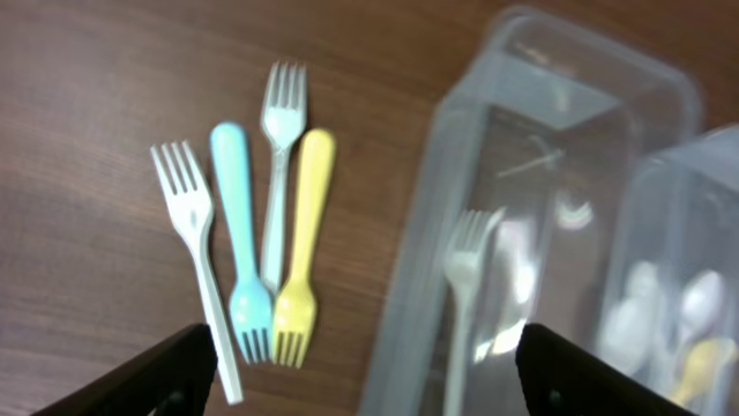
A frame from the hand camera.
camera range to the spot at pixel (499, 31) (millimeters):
195
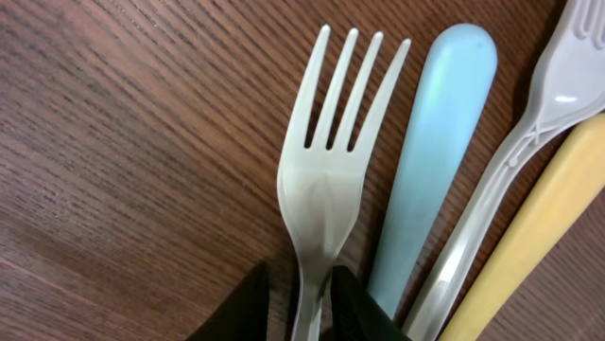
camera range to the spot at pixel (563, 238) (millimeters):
118
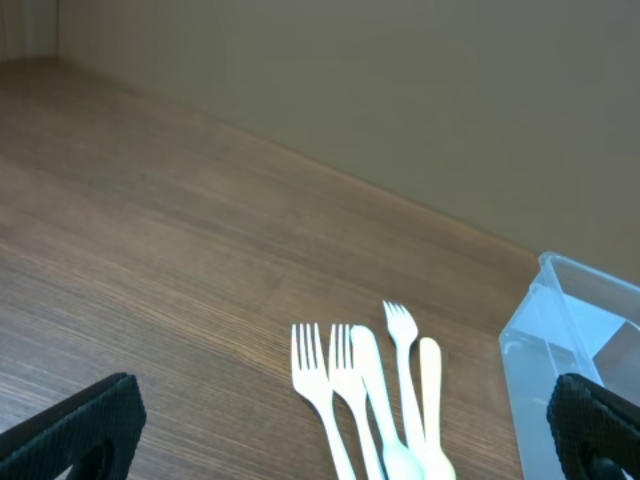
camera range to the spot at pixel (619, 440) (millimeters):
69
